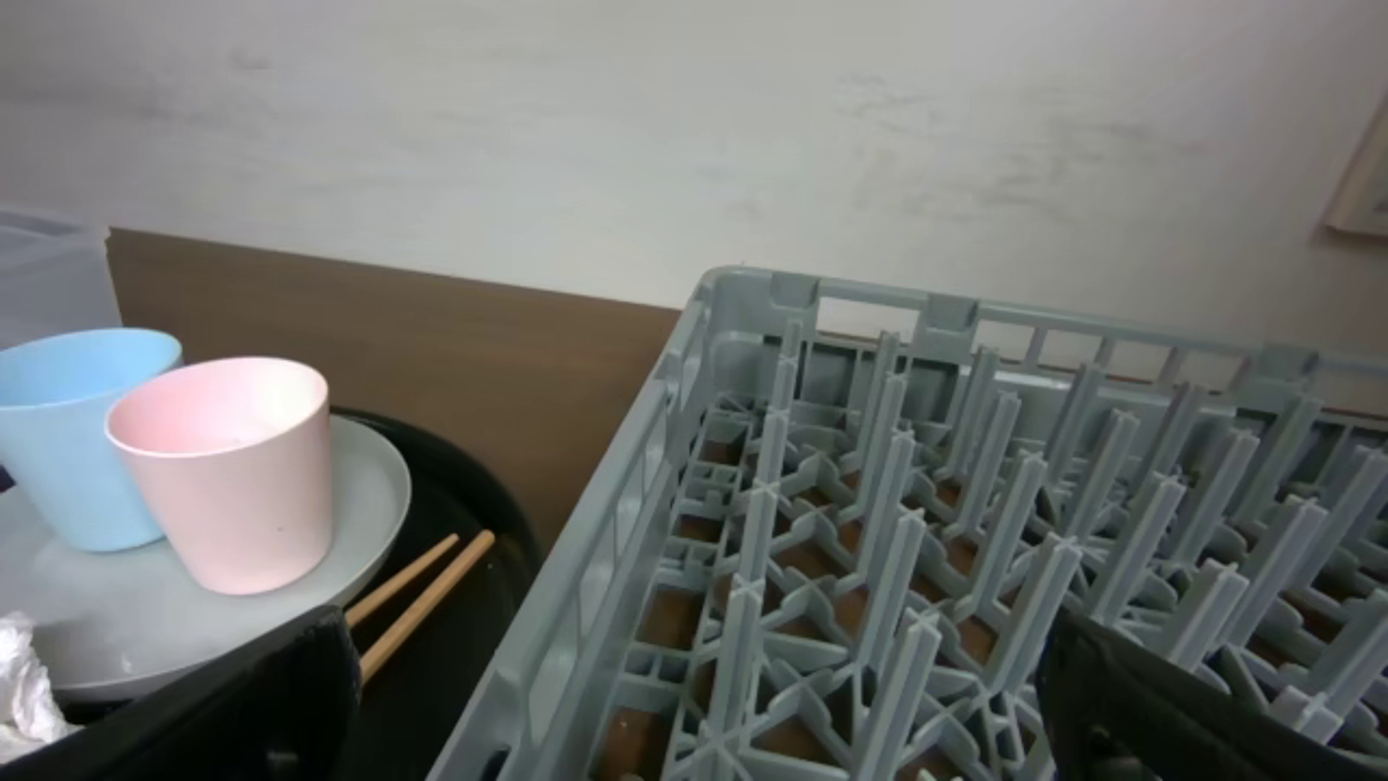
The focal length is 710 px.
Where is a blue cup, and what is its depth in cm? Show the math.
Pixel: (70, 372)
Opposite edges: (91, 330), (91, 549)
Span in pixels = 549 - 330 = 219 px
Real span ~ 10.1 cm
Depth = focal length * real span / span in pixels = 710 * 10.1 / 219 = 32.7 cm
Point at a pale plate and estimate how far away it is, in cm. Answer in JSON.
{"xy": [133, 621], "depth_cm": 29.4}
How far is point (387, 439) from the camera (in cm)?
40.1
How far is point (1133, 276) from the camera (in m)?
0.558
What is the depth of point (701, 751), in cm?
24.3
